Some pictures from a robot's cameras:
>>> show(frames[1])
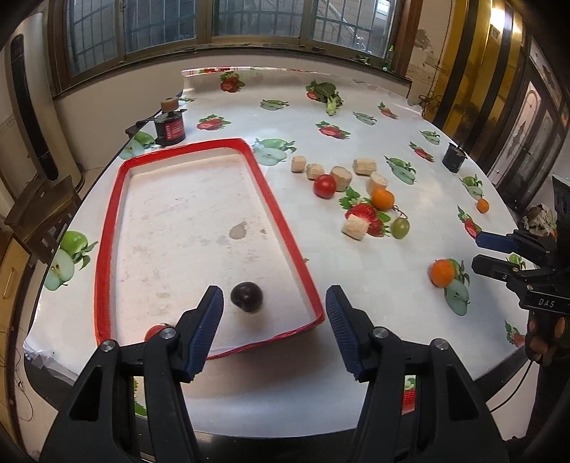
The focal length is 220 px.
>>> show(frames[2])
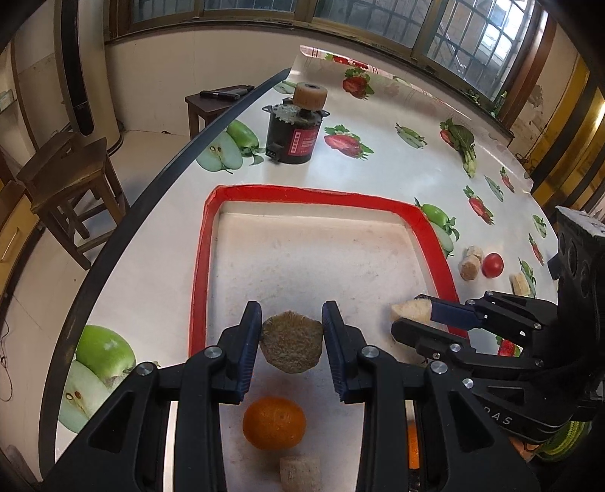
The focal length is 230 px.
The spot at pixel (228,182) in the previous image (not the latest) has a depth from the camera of 12.0 inches.
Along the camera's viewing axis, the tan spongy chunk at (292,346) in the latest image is 4.3 inches out.
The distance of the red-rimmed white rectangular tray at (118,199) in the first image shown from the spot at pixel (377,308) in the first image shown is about 13.9 inches.
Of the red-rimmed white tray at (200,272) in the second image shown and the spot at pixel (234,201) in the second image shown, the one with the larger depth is the spot at pixel (234,201) in the second image shown.
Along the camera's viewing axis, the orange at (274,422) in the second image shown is 3.8 inches out.
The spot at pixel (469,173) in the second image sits 14.5 inches from the camera.
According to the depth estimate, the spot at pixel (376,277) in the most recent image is 7.6 inches from the camera.
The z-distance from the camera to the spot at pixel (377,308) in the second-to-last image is 8.2 inches.
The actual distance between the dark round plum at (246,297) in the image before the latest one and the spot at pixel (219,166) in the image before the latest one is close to 8.8 inches.
